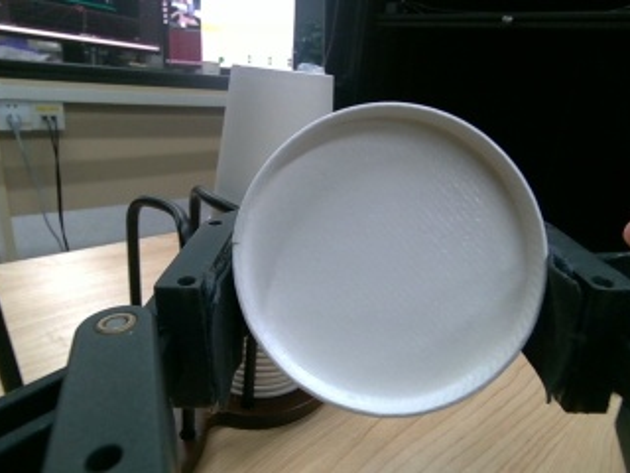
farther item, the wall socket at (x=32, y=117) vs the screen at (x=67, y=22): screen
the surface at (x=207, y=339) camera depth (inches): 3.0
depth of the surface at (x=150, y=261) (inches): 17.2
